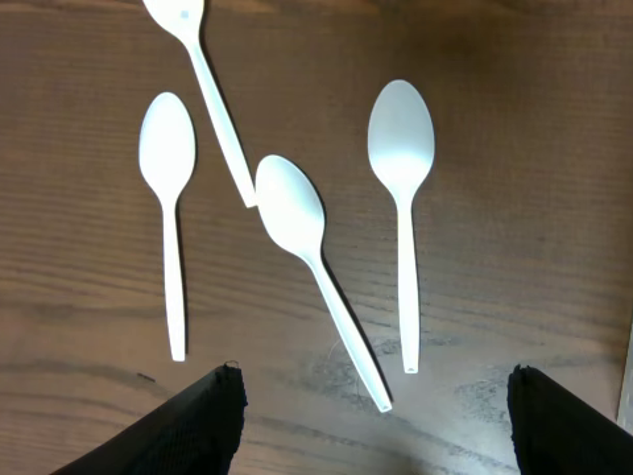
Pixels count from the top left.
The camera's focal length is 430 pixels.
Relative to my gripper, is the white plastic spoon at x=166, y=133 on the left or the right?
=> left
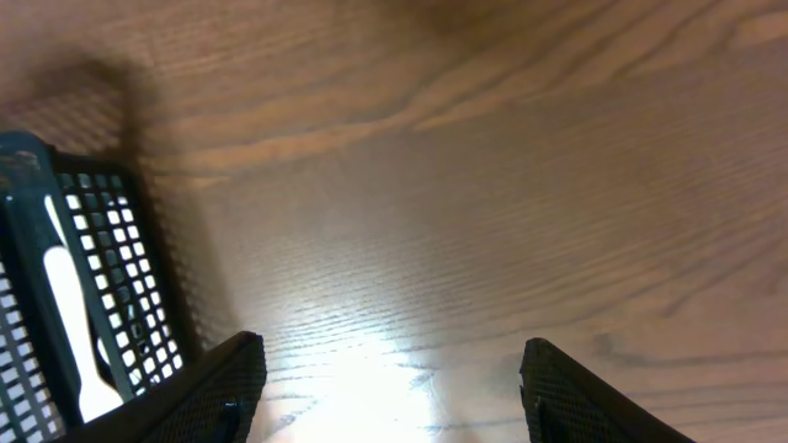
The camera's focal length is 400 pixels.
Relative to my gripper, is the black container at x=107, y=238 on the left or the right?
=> left
